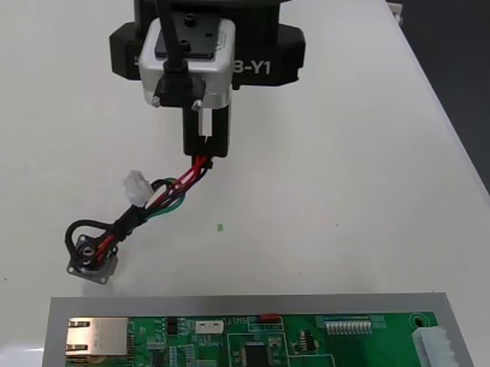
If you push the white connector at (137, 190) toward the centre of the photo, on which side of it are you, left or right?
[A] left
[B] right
[A] left
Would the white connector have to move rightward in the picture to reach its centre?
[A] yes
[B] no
[A] yes
